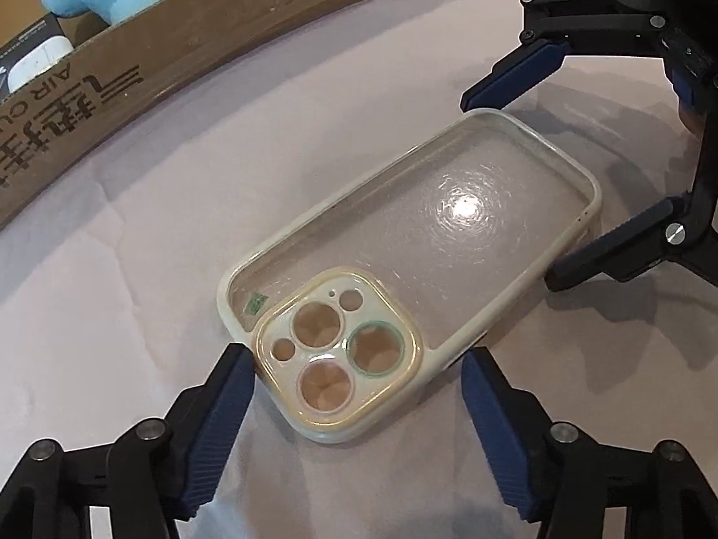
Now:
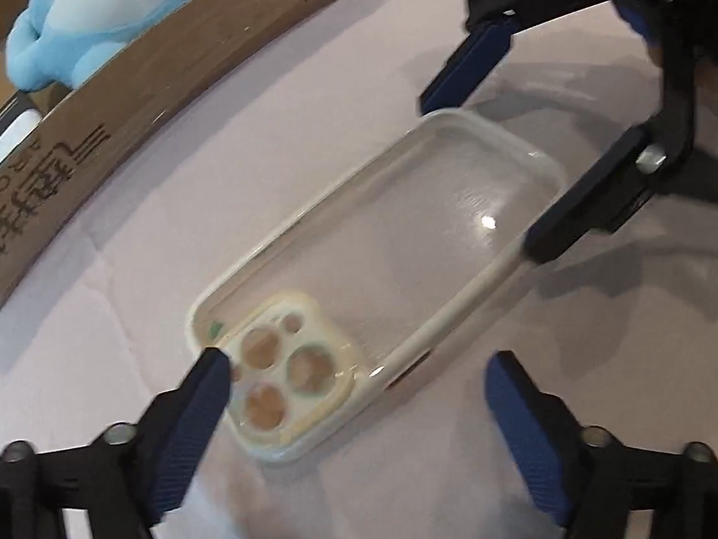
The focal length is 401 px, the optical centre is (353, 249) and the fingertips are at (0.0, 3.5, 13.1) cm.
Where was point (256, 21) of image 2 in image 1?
out of view
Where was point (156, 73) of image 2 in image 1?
[208, 23]
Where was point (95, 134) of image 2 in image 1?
[129, 74]
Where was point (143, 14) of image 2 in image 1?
out of view
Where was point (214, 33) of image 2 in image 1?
out of view
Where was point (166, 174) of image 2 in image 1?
[199, 130]
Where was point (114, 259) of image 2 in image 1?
[127, 211]
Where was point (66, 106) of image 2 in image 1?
[107, 39]
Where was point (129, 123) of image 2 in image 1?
[167, 69]
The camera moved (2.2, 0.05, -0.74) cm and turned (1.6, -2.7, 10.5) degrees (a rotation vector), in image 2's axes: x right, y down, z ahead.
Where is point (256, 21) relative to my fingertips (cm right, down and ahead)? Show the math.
Same point in image 1: out of view, so can't triangulate
Estimated depth ≈ 22.5 cm
Right of the camera ≈ -6.3 cm
Down from the camera ≈ -14.8 cm
Offset = (right, down, depth) − fingertips = (-6.3, -14.8, 22.5) − (0.0, 3.5, 13.1) = (-6.3, -18.3, 9.4) cm
Would closing now pinch that exact spot? no
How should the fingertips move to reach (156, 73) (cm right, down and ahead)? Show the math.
Same point in image 1: (208, 23)
Lens distortion: too large to triangulate
Estimated depth ≈ 19.9 cm
Right of the camera ≈ -11.6 cm
Down from the camera ≈ -10.4 cm
Offset = (right, down, depth) − fingertips = (-11.6, -10.4, 19.9) − (0.0, 3.5, 13.1) = (-11.6, -13.9, 6.8) cm
Would closing now pinch that exact spot? no
